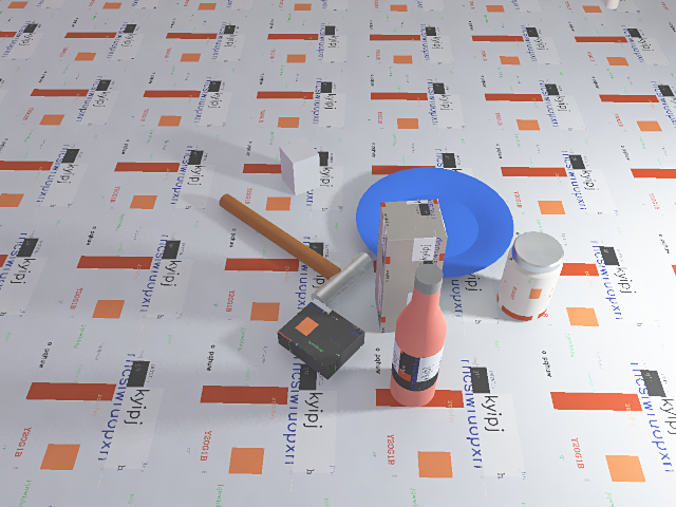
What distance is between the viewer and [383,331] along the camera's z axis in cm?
94.4

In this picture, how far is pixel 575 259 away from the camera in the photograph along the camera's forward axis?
104.3 cm

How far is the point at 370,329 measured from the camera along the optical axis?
3.127ft

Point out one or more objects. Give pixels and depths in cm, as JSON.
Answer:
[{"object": "hammer", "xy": [302, 251], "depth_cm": 102.3}, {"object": "block", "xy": [300, 166], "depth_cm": 110.5}, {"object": "bottle", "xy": [419, 341], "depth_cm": 76.3}, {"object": "jar", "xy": [530, 276], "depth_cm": 88.7}]

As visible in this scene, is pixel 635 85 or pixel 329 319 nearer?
pixel 329 319

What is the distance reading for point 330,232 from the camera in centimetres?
108.5

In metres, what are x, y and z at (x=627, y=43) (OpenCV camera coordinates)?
(0.647, -0.468, 1.482)

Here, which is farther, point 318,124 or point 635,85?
point 635,85

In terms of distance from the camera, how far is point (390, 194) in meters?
1.130

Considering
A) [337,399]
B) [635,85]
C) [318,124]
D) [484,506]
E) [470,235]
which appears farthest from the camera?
[635,85]

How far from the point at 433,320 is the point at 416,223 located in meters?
0.136

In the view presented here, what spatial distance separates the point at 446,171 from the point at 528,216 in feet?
0.525

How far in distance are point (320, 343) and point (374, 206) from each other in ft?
0.986

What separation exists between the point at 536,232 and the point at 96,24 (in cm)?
116.5

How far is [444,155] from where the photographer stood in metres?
1.218

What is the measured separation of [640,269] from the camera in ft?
3.371

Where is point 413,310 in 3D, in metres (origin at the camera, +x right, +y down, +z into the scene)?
(0.085, 0.064, 0.750)

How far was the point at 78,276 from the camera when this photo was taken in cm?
102.3
